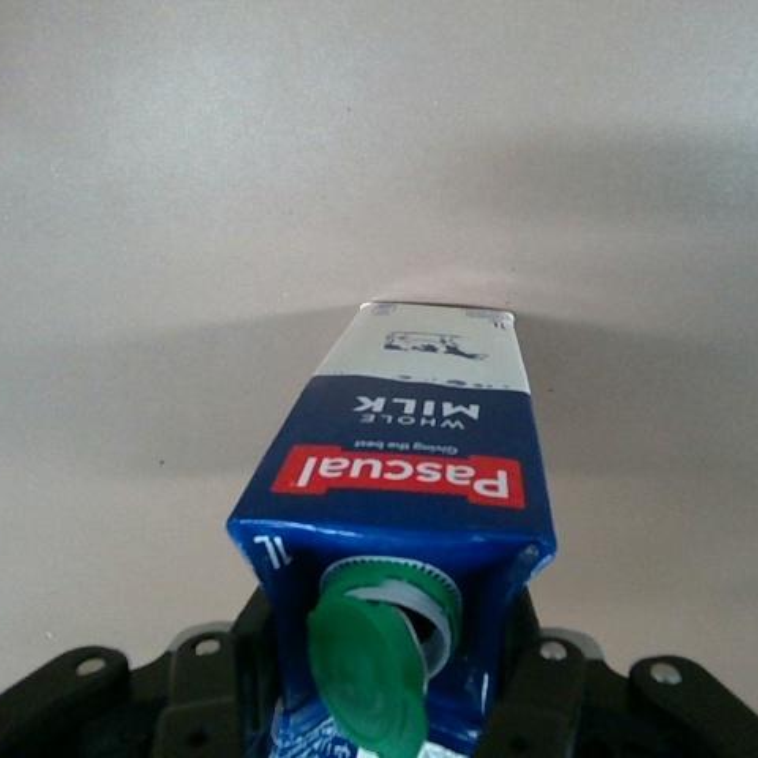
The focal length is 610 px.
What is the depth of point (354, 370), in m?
0.195
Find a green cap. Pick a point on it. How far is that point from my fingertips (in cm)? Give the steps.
Where the fingertips would meet: pixel (396, 617), depth ~ 16.4 cm
Green cap: pixel (368, 659), depth ~ 11.6 cm
Ahead = object depth - fingertip depth = 11.6 - 16.4 = -4.8 cm
Right of the fingertips ~ -0.2 cm
Down from the fingertips ~ -1.0 cm
Straight-line distance = sqrt(ahead**2 + right**2 + down**2) = sqrt((-4.8)**2 + (-0.2)**2 + (-1.0)**2) = 4.9 cm
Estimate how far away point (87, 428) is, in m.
0.330
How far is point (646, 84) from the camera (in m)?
0.264
